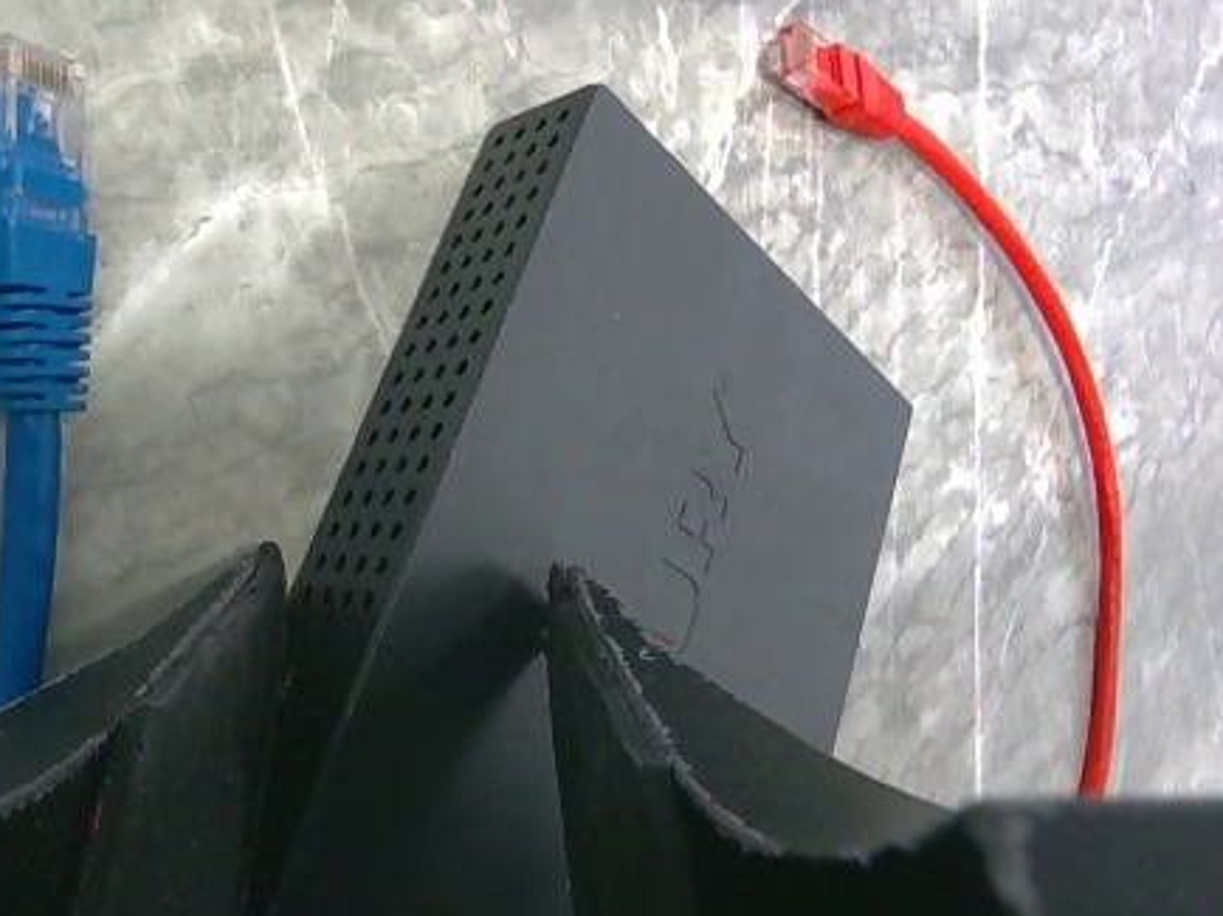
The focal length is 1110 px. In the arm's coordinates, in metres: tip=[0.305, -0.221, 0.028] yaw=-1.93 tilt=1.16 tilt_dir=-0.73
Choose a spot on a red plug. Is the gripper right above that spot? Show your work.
Red plug: at (821, 71)
Spot straight below the gripper: (414, 583)
Offset right in the image ≈ 0.113 m
Offset up in the image ≈ 0.115 m
Image right, in the arm's axes = (cos(yaw), sin(yaw)) = (cos(-1.93), sin(-1.93)) = (-0.352, -0.936)
Image up, in the arm's axes = (-sin(yaw), cos(yaw)) = (0.936, -0.352)
Move = offset right × image right + offset up × image up = 0.113 × (-0.352, -0.936) + 0.115 × (0.936, -0.352) = (0.068, -0.146) m
Goal = tip + move = (0.305, -0.221) + (0.068, -0.146) = (0.373, -0.367) m
Distance to move = √(0.068² + (-0.146)²) = 0.161 m
Lined up (within 0.02 m)? 0.161 ≥ 0.02, so no
